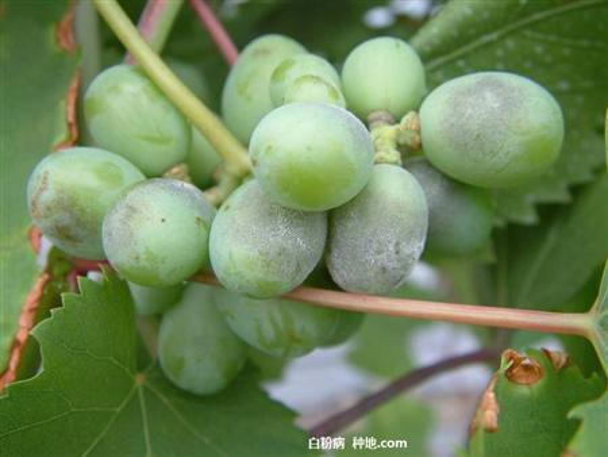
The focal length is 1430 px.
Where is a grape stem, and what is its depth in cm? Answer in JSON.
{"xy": [442, 310], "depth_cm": 18.7}
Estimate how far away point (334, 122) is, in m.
0.18
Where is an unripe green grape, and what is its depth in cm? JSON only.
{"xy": [492, 129], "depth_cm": 19.4}
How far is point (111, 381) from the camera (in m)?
0.21
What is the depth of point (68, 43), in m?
0.24
